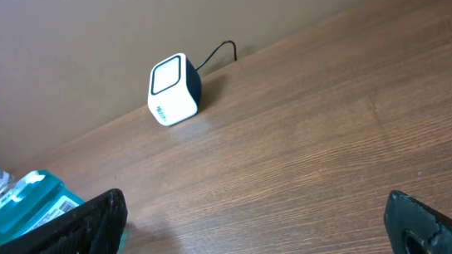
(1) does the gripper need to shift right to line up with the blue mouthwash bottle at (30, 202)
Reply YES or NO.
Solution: NO
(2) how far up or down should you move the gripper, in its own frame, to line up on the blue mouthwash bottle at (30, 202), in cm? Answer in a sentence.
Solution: The up/down offset of the blue mouthwash bottle at (30, 202) from the tool axis, in the tool frame, is 14.2 centimeters down.
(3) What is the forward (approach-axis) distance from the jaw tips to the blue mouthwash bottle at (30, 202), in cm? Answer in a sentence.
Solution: The forward distance from the fingertips along the tool axis to the blue mouthwash bottle at (30, 202) is 14.0 centimeters.
